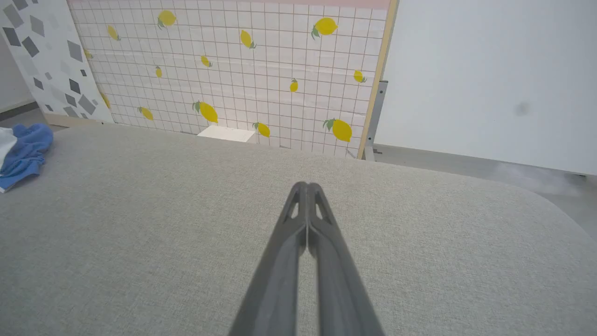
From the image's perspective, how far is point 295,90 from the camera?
2.896 ft

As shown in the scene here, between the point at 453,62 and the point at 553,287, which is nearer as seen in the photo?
the point at 553,287

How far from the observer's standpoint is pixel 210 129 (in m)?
1.035

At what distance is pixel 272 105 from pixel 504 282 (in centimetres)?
85.7

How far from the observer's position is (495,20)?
740 mm

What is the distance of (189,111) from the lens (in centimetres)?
104.9

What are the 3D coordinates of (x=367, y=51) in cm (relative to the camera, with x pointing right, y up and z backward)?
(23.0, 38.1, -75.7)

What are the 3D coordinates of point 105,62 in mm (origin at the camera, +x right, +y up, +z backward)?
(-867, 466, -1002)

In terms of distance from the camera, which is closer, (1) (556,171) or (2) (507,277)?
(2) (507,277)

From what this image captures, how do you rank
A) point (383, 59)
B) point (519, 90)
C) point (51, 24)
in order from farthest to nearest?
point (51, 24), point (519, 90), point (383, 59)

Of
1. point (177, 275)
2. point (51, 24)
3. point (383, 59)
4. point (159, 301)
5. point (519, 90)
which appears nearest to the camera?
point (159, 301)

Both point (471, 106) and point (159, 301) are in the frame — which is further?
point (471, 106)

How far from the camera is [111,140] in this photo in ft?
1.532

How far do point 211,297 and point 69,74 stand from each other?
1472 mm

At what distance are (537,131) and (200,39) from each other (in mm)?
1370

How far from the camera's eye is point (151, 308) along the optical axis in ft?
0.669

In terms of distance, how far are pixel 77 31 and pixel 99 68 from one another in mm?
162

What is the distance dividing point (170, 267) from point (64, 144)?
0.424 meters

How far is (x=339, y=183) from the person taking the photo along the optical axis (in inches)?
14.50

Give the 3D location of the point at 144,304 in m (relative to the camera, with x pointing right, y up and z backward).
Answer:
(-0.141, -0.127, -0.207)

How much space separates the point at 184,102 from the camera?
3.373 ft

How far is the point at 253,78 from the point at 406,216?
2.559 ft

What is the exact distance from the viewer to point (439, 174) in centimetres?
42.0
